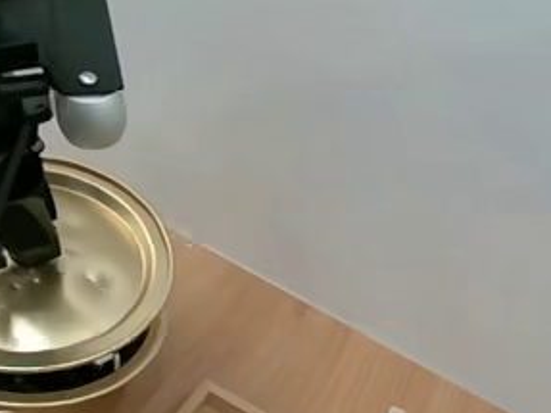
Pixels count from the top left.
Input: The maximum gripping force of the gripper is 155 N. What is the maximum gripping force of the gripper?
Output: The maximum gripping force of the gripper is 155 N.
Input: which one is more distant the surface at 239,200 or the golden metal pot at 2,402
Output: the surface at 239,200
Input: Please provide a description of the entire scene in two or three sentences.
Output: A dark gripper with a rounded grey tip reaches in from the left, over a round, shiny, gold-coloured metal lid. Beneath the lid is a dark object with a gold-coloured rim, resting on a light brown, wood-look surface. A plain pale grey vertical surface fills much of the background, and the corner of a wooden item is partly visible at the bottom edge.
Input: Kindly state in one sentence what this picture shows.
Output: The picture shows a dark gripper at a round gold-coloured metal lid on a wood-look surface, in front of a plain pale grey backdrop.
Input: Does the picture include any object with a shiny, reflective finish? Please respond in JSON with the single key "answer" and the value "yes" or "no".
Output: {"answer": "yes"}
